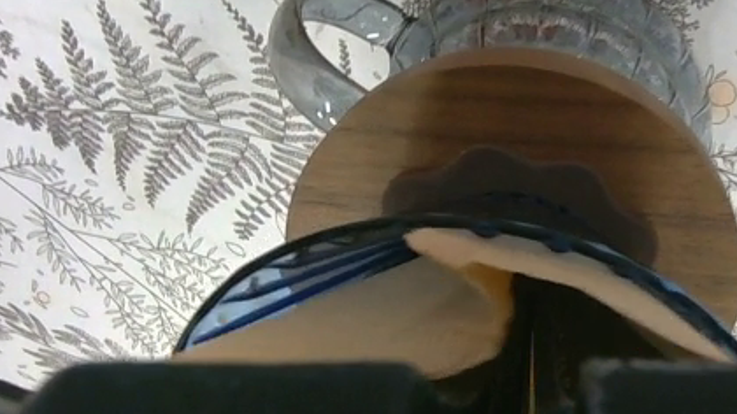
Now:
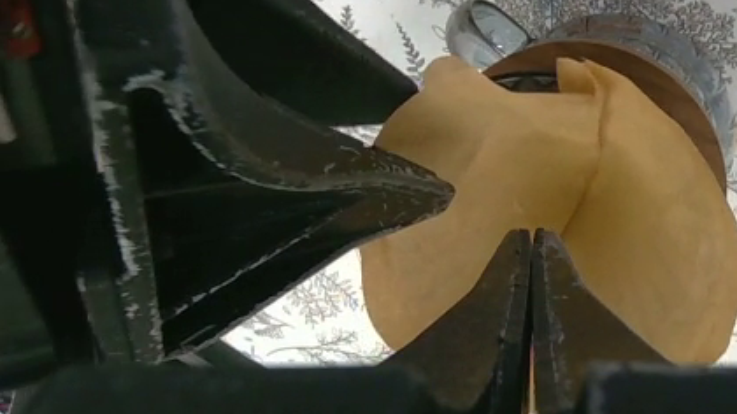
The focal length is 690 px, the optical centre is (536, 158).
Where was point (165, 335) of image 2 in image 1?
moved
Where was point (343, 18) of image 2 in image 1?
[142, 0]
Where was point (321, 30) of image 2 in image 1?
moved
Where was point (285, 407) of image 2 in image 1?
on the gripper
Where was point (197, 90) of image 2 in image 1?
moved
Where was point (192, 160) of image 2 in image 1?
moved
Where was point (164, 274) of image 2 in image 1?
out of view
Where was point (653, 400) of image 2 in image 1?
on the gripper
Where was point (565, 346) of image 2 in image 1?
on the gripper
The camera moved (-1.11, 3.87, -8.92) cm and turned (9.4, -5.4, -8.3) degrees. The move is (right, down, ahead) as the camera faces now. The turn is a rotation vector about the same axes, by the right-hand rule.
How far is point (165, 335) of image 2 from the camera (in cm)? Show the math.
In image 1: it moved, so can't triangulate
Depth by eye ≈ 13.6 cm
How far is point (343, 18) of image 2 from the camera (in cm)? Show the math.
In image 1: (142, 0)
Lens distortion: small
Without the rotation = (142, 0) rotated by (-9.4, 5.4, 8.3) degrees = (250, 74)
Parallax in x = 250 − 343 = -93 px
Pixels from centre = 250 − 536 = -286 px
Depth = (focal length × move right − pixels from centre × move ahead) ÷ parallax = (690 × (-1.11) − (-286) × (-8.92)) ÷ (-93) = (-765.9 − 2551.12) ÷ (-93) = -3317.02 ÷ (-93) = 35.7 cm
